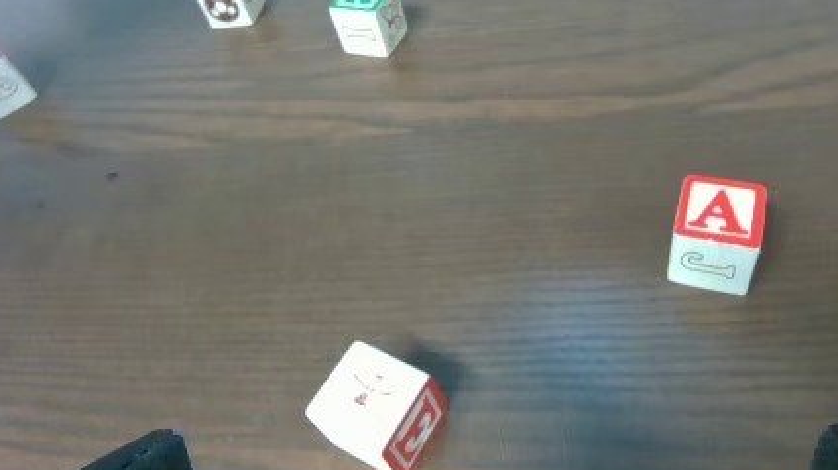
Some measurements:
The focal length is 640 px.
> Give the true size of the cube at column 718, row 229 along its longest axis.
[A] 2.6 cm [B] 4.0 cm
[B]
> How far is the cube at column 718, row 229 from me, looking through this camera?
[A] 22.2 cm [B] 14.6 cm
[A]
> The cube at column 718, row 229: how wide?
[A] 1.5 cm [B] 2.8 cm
[B]
